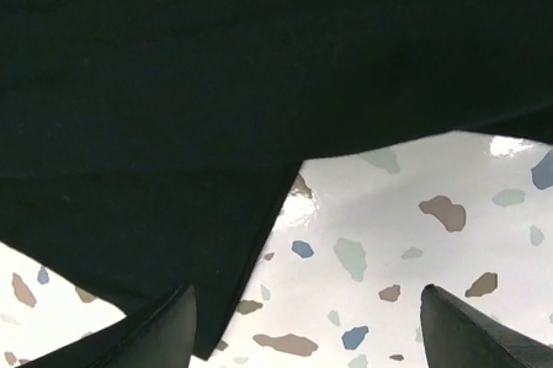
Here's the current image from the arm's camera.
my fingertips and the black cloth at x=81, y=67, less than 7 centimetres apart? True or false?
False.
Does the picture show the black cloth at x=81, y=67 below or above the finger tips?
Above.
